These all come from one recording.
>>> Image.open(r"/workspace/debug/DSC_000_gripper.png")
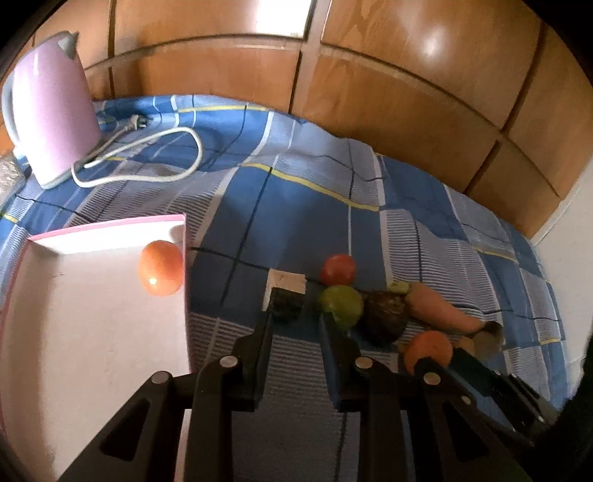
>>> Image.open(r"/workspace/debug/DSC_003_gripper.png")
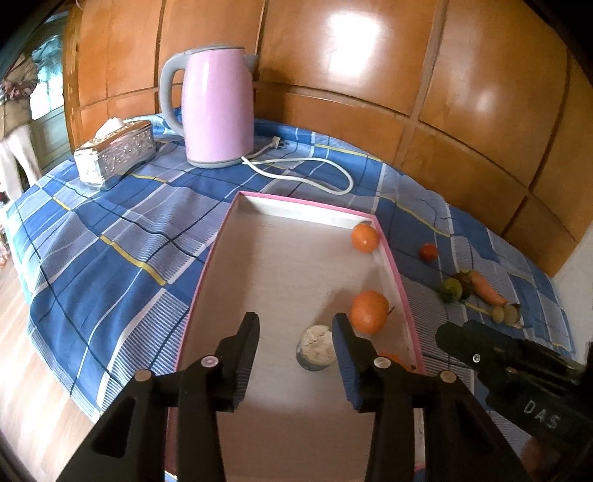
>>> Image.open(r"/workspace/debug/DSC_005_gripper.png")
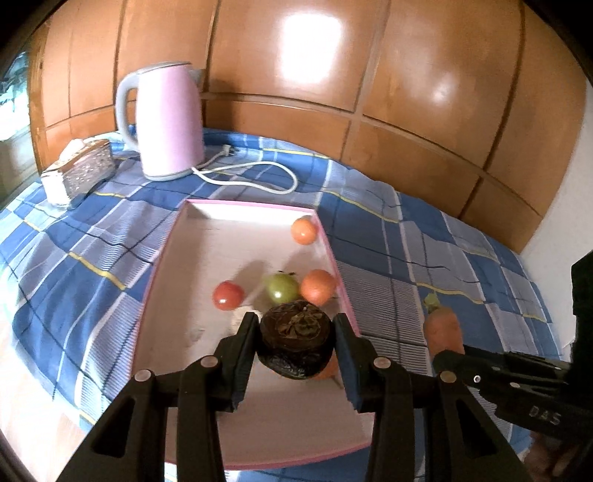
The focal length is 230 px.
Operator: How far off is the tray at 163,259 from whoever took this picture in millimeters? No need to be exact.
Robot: 210
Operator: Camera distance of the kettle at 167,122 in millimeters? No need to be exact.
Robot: 314
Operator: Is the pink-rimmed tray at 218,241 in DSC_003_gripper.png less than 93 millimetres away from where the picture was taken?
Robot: No.
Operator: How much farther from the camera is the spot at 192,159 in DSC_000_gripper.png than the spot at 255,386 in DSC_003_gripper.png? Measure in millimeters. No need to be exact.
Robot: 88
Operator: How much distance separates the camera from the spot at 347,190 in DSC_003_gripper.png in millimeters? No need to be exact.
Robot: 375
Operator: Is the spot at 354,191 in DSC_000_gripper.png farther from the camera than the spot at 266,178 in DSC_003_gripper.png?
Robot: No.
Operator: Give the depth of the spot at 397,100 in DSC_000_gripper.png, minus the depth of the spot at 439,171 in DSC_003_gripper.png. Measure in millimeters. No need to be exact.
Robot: -164
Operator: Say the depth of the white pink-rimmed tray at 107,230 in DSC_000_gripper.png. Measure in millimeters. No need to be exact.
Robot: 132
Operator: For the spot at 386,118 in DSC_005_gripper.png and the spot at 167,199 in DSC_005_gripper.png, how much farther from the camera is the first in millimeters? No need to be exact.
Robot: 87
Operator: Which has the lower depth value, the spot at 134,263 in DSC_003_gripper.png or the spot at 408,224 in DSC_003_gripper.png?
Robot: spot at 134,263 in DSC_003_gripper.png
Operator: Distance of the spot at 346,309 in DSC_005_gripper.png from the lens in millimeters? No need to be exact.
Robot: 210
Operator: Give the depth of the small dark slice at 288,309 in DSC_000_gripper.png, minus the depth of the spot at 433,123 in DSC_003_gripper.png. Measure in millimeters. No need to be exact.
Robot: -228
